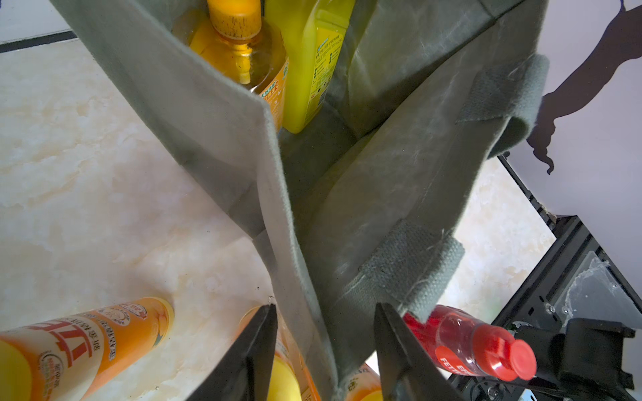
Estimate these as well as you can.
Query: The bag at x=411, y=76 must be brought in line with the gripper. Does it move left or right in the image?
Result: left
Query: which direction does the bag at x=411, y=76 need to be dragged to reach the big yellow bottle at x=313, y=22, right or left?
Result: left
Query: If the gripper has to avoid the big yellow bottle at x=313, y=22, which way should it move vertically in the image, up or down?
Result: down
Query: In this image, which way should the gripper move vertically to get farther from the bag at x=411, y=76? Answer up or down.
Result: down
